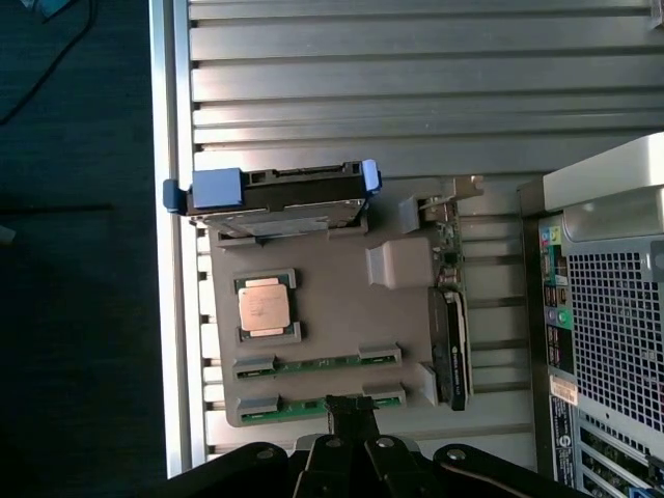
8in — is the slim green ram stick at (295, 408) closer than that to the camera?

No.

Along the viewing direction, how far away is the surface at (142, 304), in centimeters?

120.2cm.

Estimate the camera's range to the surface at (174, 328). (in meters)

0.375m.

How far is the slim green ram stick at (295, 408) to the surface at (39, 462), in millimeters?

1253mm.

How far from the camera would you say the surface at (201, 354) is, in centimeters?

37.7cm.

